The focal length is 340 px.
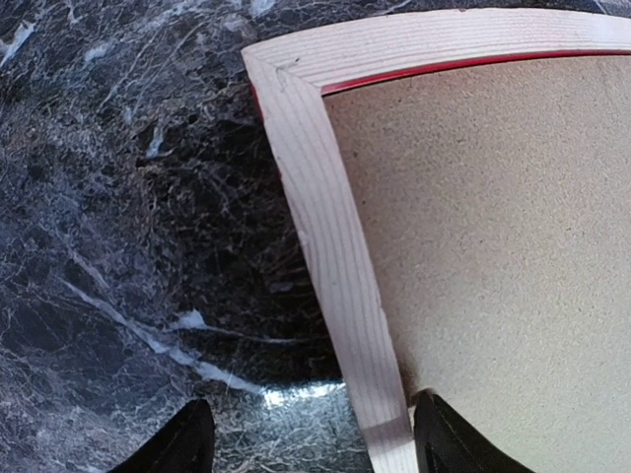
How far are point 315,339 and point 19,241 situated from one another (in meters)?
0.110

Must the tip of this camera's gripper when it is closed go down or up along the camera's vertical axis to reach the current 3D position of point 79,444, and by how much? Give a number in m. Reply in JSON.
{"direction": "down", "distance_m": 0.035}

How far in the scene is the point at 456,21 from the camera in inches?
2.91

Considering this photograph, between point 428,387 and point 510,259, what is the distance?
0.163 ft

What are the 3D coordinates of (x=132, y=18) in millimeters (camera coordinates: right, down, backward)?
(-56, -71, -83)

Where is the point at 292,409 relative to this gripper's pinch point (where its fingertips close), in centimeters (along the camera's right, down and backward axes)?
(-0.8, 0.6, -1.6)

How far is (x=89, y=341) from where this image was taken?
0.098m

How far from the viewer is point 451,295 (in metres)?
0.095

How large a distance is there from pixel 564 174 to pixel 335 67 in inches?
3.40

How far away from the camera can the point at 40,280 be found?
0.093 m

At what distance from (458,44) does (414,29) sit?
13mm

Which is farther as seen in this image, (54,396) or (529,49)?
(54,396)

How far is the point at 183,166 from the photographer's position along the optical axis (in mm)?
93

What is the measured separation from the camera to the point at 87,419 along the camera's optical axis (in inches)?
4.02

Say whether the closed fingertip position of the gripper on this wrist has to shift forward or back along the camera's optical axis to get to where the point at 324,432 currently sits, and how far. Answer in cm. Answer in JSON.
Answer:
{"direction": "forward", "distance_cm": 1.8}

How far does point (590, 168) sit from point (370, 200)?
0.089m

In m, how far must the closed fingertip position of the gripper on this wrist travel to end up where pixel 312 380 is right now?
0.016

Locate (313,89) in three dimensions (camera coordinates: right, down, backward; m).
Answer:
(0.001, -0.035, -0.074)

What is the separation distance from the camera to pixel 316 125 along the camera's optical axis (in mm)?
75

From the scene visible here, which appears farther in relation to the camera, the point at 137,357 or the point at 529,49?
the point at 137,357

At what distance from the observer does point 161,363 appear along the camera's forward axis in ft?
0.332

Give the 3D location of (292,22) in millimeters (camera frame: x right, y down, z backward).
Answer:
(-4, -66, -89)

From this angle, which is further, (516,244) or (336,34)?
(516,244)

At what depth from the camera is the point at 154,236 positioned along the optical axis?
95 mm

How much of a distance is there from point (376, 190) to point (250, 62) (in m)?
0.046
